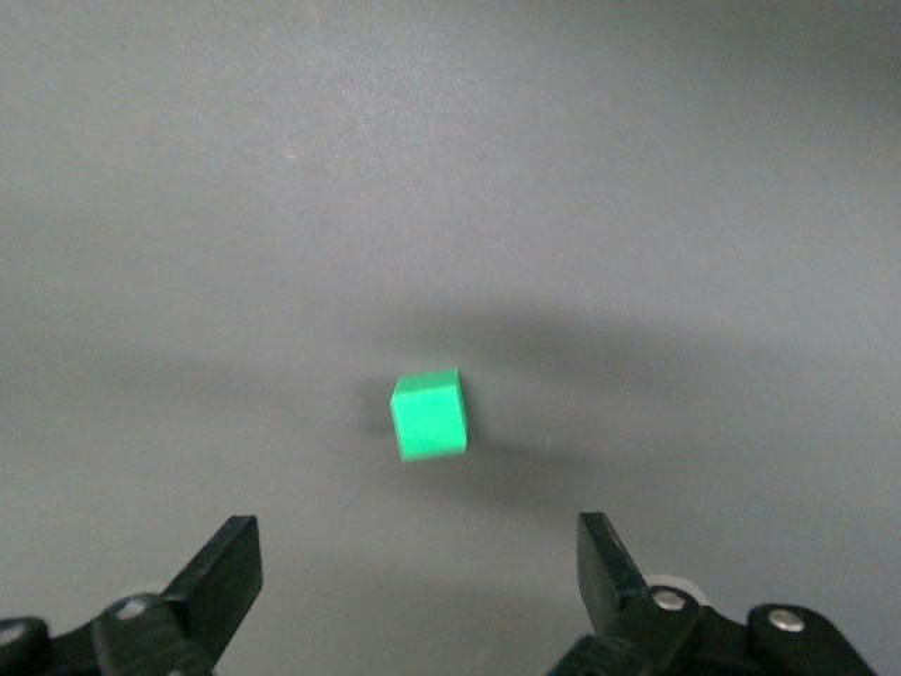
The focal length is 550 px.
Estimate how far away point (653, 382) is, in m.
0.313
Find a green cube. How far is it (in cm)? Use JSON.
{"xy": [427, 400], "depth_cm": 28.4}
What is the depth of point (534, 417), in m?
0.319
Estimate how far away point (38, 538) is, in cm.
34.3
